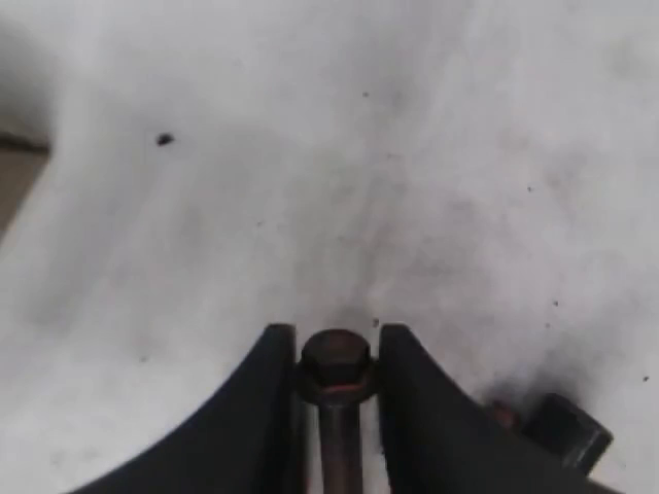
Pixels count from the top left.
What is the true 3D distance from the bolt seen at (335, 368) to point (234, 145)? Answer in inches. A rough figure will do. roughly 3 inches
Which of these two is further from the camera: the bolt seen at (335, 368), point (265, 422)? I'd go with the bolt seen at (335, 368).
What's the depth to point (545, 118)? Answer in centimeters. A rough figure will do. The camera is 14 centimeters from point (545, 118).
